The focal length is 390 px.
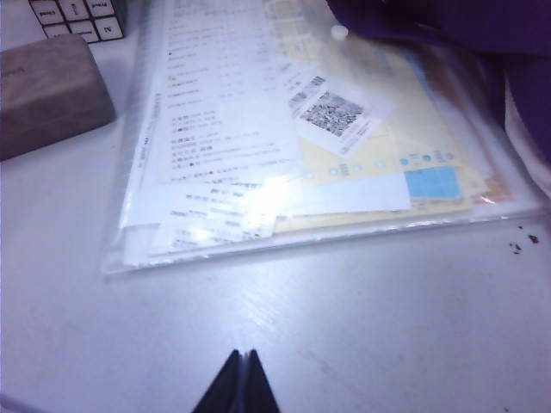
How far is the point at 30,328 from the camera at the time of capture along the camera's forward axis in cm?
17.3

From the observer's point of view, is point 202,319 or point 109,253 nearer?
point 202,319

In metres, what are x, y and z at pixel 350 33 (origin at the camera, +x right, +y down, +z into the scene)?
(0.052, -0.127, 0.292)

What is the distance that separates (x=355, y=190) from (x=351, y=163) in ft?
0.061

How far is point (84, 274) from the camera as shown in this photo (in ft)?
0.618

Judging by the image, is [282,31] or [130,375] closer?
[130,375]

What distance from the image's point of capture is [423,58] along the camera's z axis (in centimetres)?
27.0

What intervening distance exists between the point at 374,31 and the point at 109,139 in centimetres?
18.3

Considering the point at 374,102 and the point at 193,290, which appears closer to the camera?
the point at 193,290

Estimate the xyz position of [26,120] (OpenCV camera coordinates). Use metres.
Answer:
(-0.147, -0.050, 0.228)

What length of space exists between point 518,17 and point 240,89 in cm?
15.8

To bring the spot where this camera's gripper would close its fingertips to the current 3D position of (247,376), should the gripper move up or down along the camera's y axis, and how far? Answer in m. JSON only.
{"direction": "down", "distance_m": 0.030}

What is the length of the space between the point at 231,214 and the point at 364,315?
8.1 cm

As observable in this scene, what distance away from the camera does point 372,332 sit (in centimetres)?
16.4

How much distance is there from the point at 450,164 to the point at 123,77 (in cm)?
23.0

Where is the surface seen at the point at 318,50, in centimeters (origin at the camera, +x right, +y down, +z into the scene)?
(2.7, -11.0, 28.0)

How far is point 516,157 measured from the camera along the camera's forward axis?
21.4 cm

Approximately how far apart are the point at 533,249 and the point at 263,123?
157 mm

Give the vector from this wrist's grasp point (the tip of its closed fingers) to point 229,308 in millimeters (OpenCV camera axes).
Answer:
(-14, 9, 78)

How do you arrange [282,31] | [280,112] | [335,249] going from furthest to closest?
[282,31] → [280,112] → [335,249]

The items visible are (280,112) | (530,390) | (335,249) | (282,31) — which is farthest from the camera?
(282,31)

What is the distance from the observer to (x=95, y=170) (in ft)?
0.759

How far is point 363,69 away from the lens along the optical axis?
0.869 feet

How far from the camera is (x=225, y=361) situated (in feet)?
0.524

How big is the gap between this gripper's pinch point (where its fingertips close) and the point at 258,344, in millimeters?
70

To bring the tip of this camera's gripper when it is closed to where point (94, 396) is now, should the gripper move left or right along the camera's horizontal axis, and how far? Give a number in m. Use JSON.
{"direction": "left", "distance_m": 0.064}

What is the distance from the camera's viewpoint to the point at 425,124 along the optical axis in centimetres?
23.1
